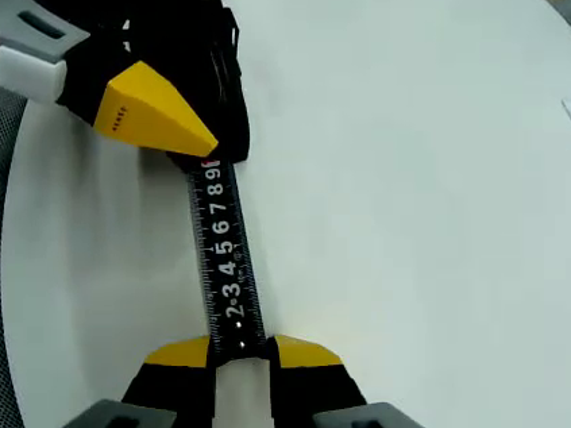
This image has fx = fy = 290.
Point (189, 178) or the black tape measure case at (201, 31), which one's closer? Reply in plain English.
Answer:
Of the black tape measure case at (201, 31) and point (189, 178), the lower depth value goes to the black tape measure case at (201, 31).
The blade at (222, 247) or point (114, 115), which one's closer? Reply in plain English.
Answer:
Of point (114, 115) and the blade at (222, 247), the lower depth value goes to point (114, 115).
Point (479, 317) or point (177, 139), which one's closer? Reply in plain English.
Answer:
Of point (177, 139) and point (479, 317), the lower depth value goes to point (177, 139).
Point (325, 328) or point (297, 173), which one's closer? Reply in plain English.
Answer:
Of point (297, 173) and point (325, 328), the lower depth value goes to point (325, 328).
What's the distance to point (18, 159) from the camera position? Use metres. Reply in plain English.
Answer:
The camera's distance to point (18, 159) comes out to 0.152 metres.
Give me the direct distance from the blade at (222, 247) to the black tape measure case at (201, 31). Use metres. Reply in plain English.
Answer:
Measured in 3D, the distance from the blade at (222, 247) to the black tape measure case at (201, 31) is 0.094 metres.
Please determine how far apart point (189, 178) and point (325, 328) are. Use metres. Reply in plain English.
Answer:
The straight-line distance between point (189, 178) and point (325, 328) is 0.099 metres.
